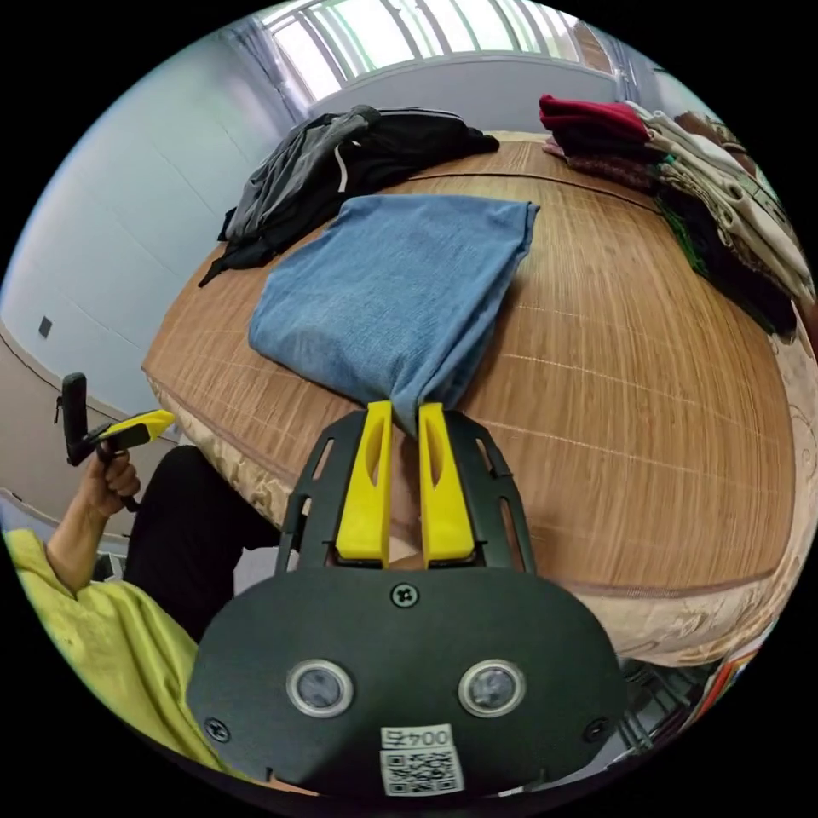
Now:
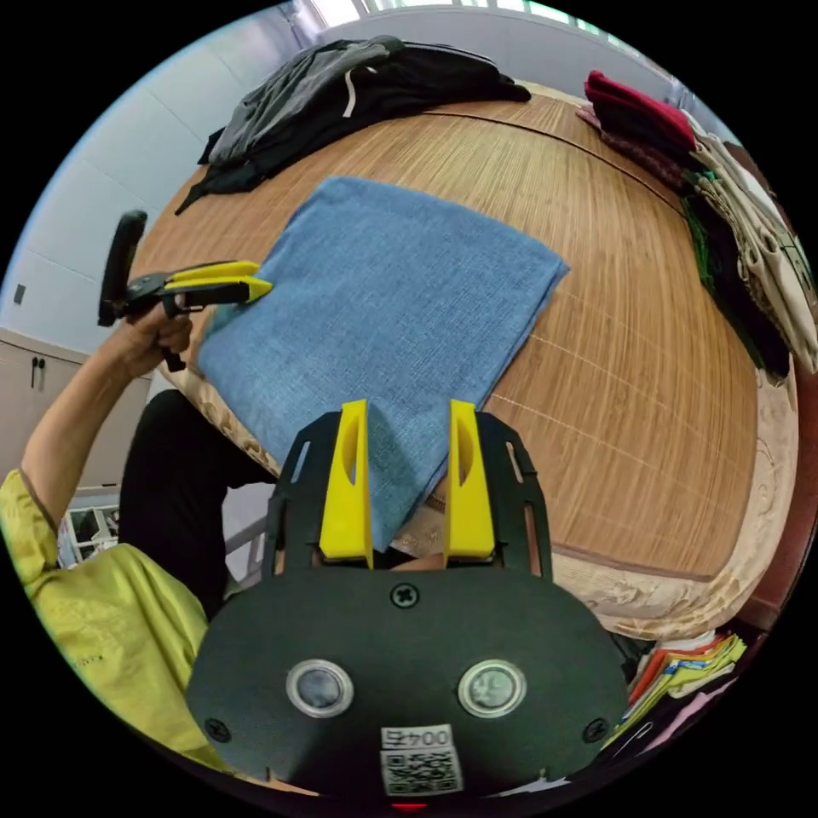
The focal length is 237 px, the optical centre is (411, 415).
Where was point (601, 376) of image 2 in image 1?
[615, 386]
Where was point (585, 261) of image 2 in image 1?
[573, 279]
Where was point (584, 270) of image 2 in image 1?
[573, 288]
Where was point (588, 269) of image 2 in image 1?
[577, 286]
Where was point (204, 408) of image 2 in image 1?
[217, 463]
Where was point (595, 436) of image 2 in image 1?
[624, 452]
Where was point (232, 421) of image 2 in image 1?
[240, 473]
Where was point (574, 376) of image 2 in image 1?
[586, 391]
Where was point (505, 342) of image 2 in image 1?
moved
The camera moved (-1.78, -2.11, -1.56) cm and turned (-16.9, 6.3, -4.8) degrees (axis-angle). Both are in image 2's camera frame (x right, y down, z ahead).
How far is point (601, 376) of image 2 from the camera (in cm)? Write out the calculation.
In image 1: (615, 386)
Lens distortion: too large to triangulate
Depth ≈ 17.4 cm
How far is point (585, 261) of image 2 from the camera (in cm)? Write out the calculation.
In image 1: (573, 279)
Lens distortion: too large to triangulate
Depth ≈ 18.4 cm
